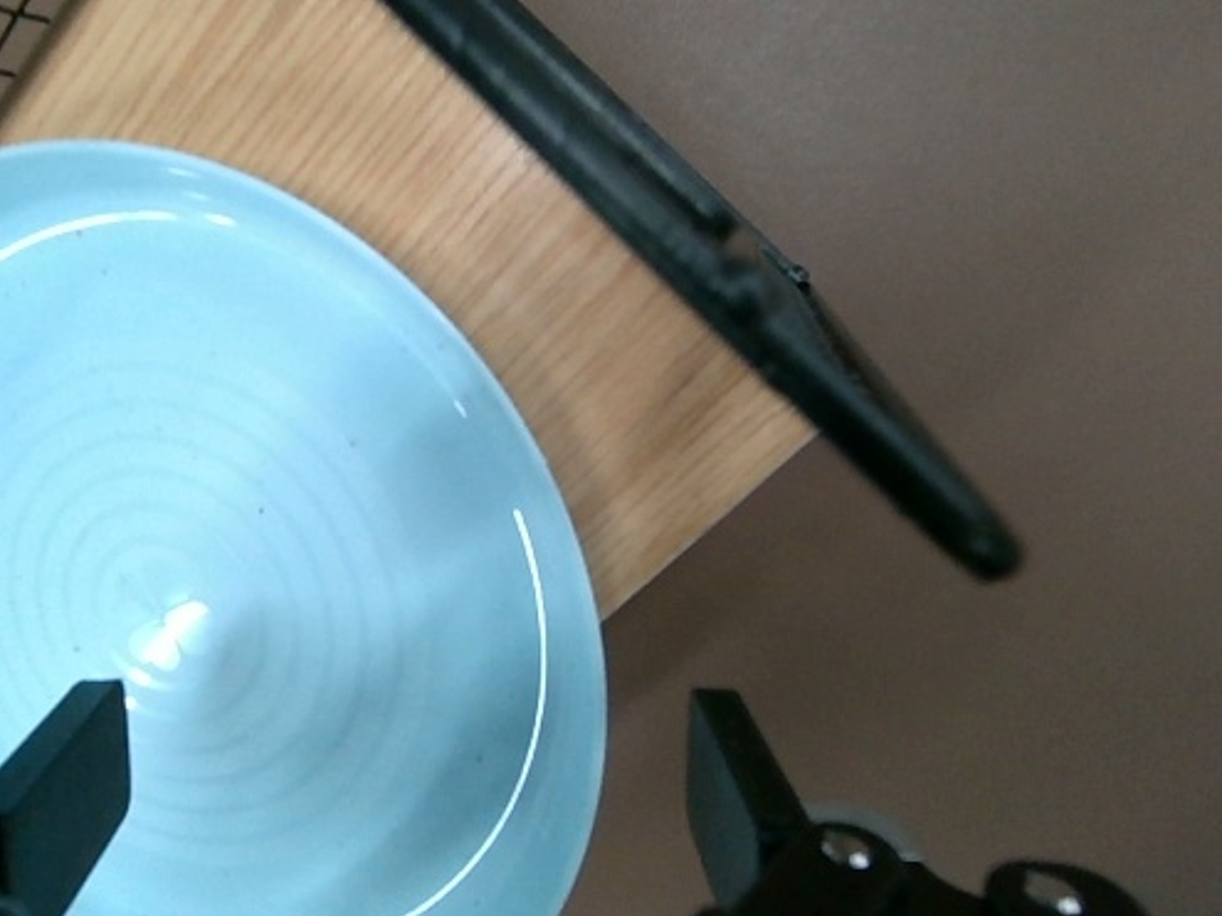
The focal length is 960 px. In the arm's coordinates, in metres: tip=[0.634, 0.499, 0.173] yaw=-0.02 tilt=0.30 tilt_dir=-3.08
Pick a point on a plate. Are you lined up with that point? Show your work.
Plate: at (92, 413)
Going straight down, the gripper lands at: (451, 662)
Offset right in the image ~ -0.074 m
Offset up in the image ~ 0.046 m
Image right, in the arm's axes = (cos(yaw), sin(yaw)) = (cos(-0.02), sin(-0.02)) = (1.000, -0.020)
Image up, in the arm's axes = (-sin(yaw), cos(yaw)) = (0.020, 1.000)
Move = offset right * image right + offset up * image up = -0.074 * (1.000, -0.020) + 0.046 * (0.020, 1.000) = (-0.073, 0.047) m
Target = tip + move = (0.634, 0.499) + (-0.073, 0.047) = (0.561, 0.546) m
Length of the move = sqrt((-0.073)**2 + 0.047**2) = 0.087 m
Lined up (within 0.02 m)? 0.087 >= 0.02, so no
